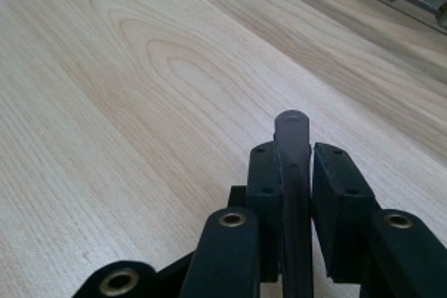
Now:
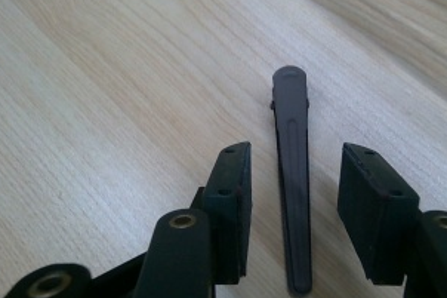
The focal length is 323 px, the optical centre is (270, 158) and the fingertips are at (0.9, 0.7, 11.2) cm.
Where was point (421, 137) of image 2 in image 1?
[446, 214]
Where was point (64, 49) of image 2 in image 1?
[110, 118]
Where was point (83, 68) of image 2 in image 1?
[125, 135]
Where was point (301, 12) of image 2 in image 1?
[327, 98]
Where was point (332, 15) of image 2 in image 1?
[355, 102]
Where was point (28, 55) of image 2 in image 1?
[76, 121]
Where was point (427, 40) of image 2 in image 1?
[441, 127]
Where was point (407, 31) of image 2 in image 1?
[423, 119]
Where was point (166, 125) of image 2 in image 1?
[199, 190]
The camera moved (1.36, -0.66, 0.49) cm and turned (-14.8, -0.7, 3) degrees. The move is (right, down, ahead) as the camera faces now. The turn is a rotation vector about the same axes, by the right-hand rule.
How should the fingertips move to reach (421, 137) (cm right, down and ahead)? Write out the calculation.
Same point in image 1: (446, 214)
Lens distortion: small
Without the rotation = (446, 214) rotated by (14.8, 0.7, -3) degrees = (450, 121)
Disparity in x = 450 - 421 = 29 px
Pixels from centre = 450 - 270 = 180 px
Depth = (focal length * move right - pixels from centre * move ahead) / disparity = (323 * 1.36 - 180 * 0.49) / 29 = (439.28 - 88.2) / 29 = 351.08 / 29 = 12.1 cm
Right of the camera = (x - centre x) * depth / focal length = (421 - 270) * 12.1 / 323 = 5.7 cm
Down from the camera = (y - centre y) * depth / focal length = (137 - 158) * 12.1 / 323 = -0.8 cm
From the fingertips = (right, down, depth) - fingertips = (5.7, -0.8, 12.1) - (0.9, 0.7, 11.2) = (4.8, -1.5, 0.9) cm
Would the fingertips close on that exact spot? maybe
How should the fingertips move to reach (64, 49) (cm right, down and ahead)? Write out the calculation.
Same point in image 1: (110, 118)
Lens distortion: small
Without the rotation = (110, 118) rotated by (14.8, 0.7, -3) degrees = (100, 38)
Disparity in x = 100 - 64 = 36 px
Pixels from centre = 100 - 270 = -170 px
Depth = (focal length * move right - pixels from centre * move ahead) / disparity = (323 * 1.36 - (-170) * 0.49) / 36 = (439.28 - (-83.3)) / 36 = 522.58 / 36 = 14.5 cm
Right of the camera ~ -9.4 cm
Down from the camera ~ -4.9 cm
From the fingertips = (right, down, depth) - fingertips = (-9.4, -4.9, 14.5) - (0.9, 0.7, 11.2) = (-10.3, -5.6, 3.3) cm
Would the fingertips close on that exact spot? no
